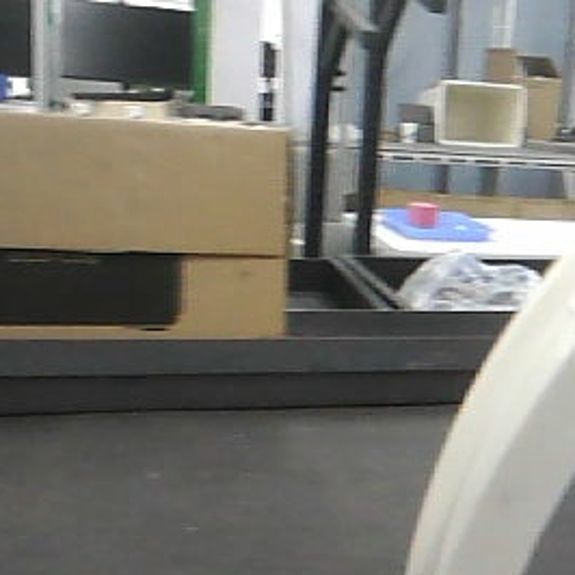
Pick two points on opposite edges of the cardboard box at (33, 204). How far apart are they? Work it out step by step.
Physical span ≈ 20.8 cm
Edge pixels: (33, 113), (33, 336)
Span in pixels = 336 - 113 = 223 px
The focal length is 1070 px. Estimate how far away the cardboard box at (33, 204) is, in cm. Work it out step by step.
Depth = focal length * physical span / span in pixels = 1070 * 20.8 / 223 = 99.8 cm
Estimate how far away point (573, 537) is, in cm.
87.3
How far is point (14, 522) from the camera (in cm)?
82.2
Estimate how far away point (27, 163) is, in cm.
99.9
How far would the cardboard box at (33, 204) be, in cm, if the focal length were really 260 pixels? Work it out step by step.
Depth = focal length * physical span / span in pixels = 260 * 20.8 / 223 = 24.3 cm
